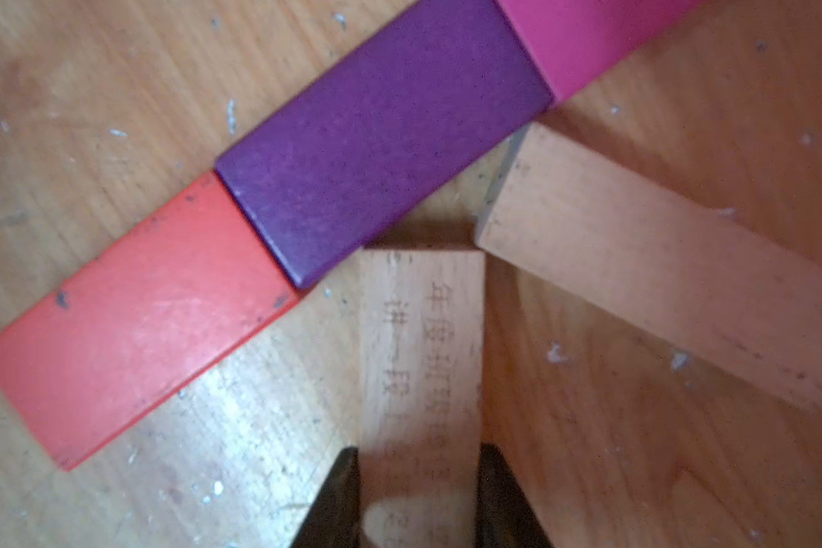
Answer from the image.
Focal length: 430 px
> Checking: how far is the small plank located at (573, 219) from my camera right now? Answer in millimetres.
Approximately 81 millimetres.
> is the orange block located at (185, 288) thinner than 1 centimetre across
no
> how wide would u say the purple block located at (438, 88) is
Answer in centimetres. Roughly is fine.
Best guess: 3 centimetres.
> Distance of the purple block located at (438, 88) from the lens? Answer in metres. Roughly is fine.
About 0.08 metres.
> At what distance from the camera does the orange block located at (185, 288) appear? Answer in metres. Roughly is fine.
Its depth is about 0.08 metres.
